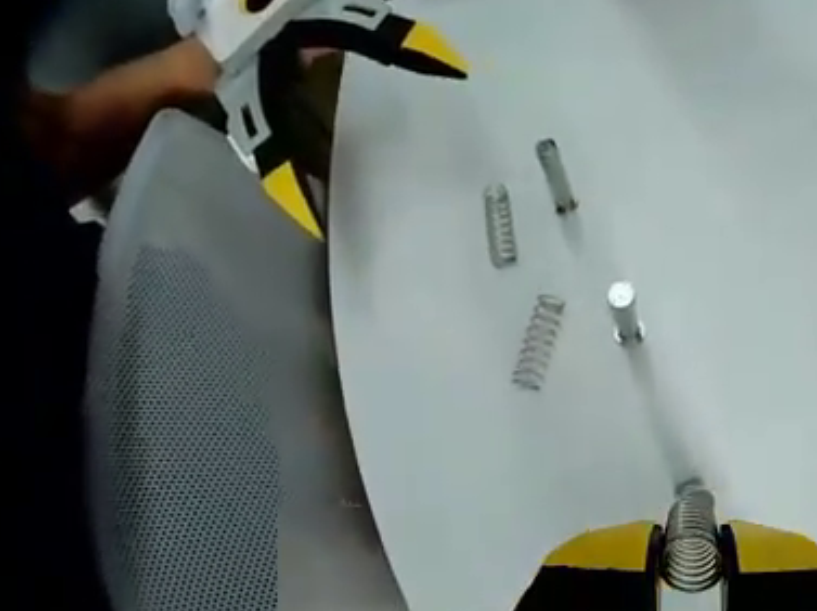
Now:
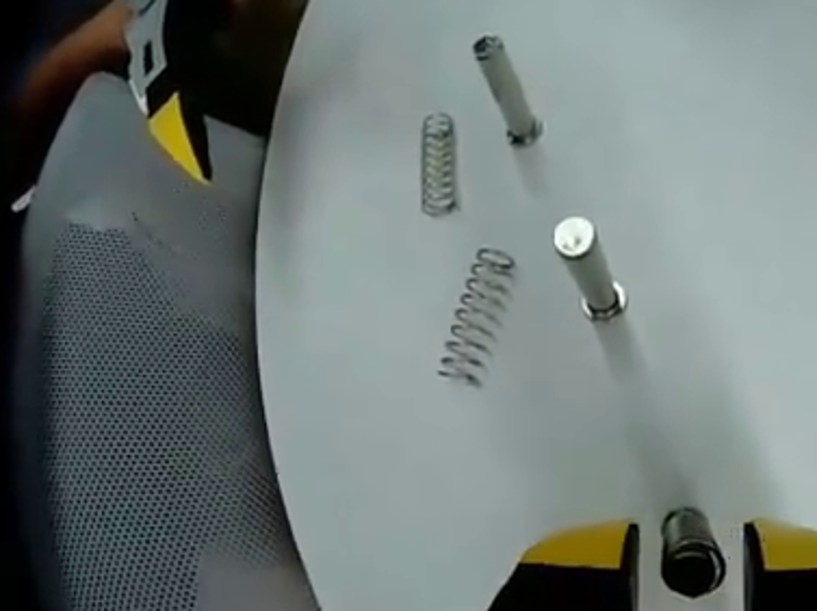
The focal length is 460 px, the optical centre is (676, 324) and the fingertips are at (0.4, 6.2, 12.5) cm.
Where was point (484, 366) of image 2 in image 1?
[544, 378]
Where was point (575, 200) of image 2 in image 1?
[610, 257]
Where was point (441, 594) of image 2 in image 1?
[504, 561]
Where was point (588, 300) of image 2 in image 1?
[619, 330]
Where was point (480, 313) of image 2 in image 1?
[541, 340]
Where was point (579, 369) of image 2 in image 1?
[613, 385]
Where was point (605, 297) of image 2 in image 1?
[631, 329]
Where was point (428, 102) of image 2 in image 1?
[485, 171]
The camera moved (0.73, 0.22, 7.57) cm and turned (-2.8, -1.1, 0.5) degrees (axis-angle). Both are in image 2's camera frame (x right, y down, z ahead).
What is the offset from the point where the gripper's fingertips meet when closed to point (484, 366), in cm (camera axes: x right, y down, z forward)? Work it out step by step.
In image 1: (544, 378)
Lens distortion: too large to triangulate
Depth ≈ 16.4 cm
Right of the camera ≈ -7.3 cm
Down from the camera ≈ 1.6 cm
Offset = (right, down, depth) - fingertips = (-7.3, 1.6, 16.4) - (0.4, 6.2, 12.5) = (-7.7, -4.6, 3.9) cm
Would closing now pinch that exact spot? no
